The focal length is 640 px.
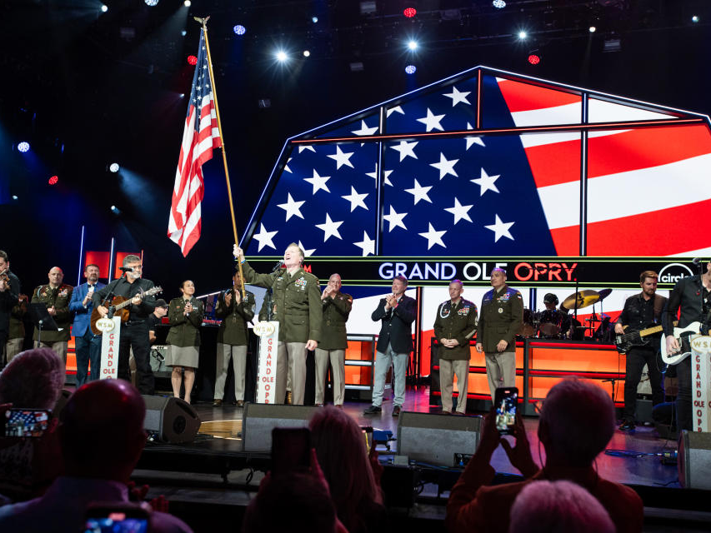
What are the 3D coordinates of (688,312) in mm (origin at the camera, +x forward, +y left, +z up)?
(5875, -3046, -424)

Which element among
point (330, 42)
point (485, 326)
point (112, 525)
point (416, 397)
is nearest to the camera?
point (112, 525)

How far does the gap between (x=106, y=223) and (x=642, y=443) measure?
1173 cm

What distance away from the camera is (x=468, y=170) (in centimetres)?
1182

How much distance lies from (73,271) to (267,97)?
5.80 metres

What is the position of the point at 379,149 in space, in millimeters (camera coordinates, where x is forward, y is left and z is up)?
(12253, -463, 2244)

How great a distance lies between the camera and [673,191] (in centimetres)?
1069

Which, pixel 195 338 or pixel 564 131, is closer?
pixel 195 338

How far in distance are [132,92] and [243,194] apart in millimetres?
3334

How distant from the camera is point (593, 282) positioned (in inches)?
425

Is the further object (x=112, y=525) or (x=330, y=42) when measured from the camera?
(x=330, y=42)

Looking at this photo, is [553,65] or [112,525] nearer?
[112,525]

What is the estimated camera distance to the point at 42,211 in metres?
13.6

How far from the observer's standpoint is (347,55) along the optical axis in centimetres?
1220

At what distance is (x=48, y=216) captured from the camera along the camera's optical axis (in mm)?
13754

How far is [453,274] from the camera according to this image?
1158 cm

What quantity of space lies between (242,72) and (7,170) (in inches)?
203

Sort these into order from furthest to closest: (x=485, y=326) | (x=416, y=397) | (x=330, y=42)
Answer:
(x=330, y=42), (x=416, y=397), (x=485, y=326)

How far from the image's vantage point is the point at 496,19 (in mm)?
11141

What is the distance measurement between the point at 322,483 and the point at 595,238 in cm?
1046

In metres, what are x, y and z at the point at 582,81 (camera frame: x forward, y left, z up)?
(11.22, -3.97, 3.25)

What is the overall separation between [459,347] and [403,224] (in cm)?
437

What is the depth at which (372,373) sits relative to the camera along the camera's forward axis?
9.97 m
